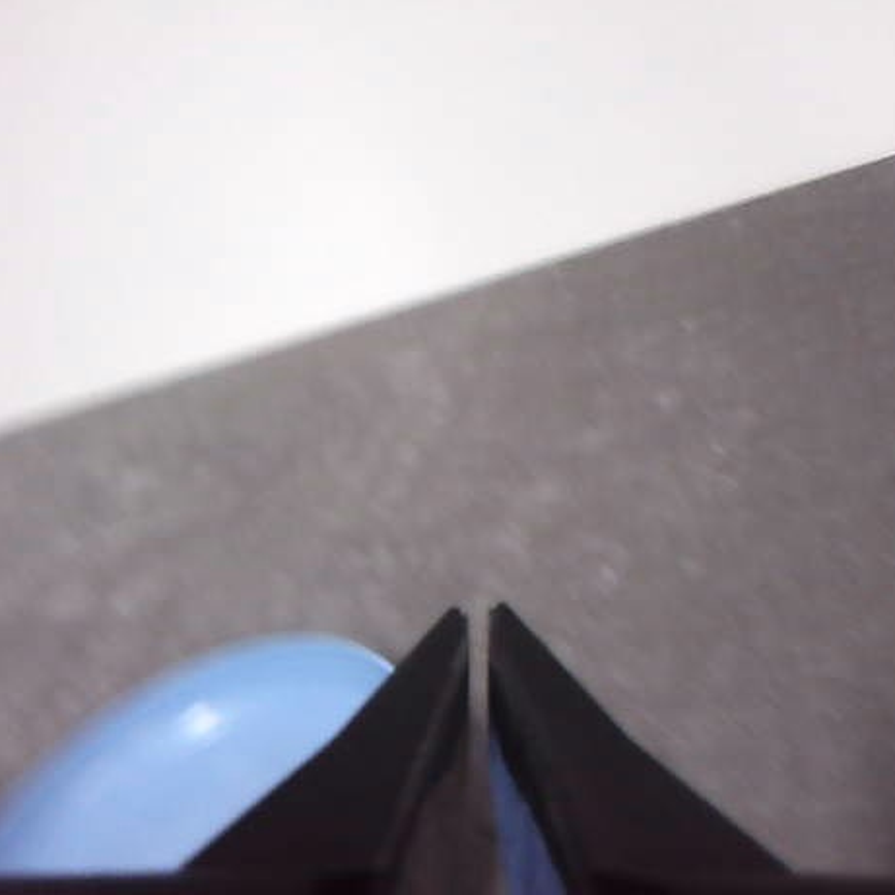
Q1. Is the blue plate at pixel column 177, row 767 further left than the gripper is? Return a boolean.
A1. true

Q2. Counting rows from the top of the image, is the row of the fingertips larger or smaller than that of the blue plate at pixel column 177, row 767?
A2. smaller

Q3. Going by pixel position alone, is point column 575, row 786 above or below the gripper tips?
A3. below

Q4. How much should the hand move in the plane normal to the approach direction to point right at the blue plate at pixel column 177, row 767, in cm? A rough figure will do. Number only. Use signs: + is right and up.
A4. (-12, -18)

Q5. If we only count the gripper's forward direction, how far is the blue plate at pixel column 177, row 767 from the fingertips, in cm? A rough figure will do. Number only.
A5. 18

